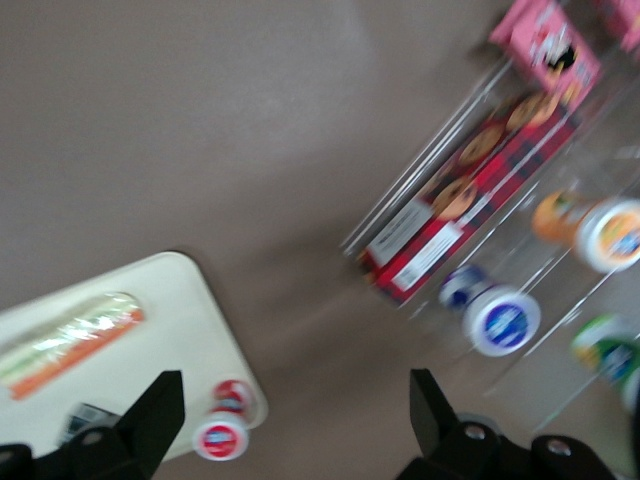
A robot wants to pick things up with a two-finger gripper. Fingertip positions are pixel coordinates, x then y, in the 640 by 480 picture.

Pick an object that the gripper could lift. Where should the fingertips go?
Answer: [[457, 342], [521, 277]]

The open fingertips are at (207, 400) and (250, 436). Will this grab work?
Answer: Yes

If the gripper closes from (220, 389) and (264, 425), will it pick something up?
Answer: No

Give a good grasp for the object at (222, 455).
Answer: [[193, 402], [253, 442]]

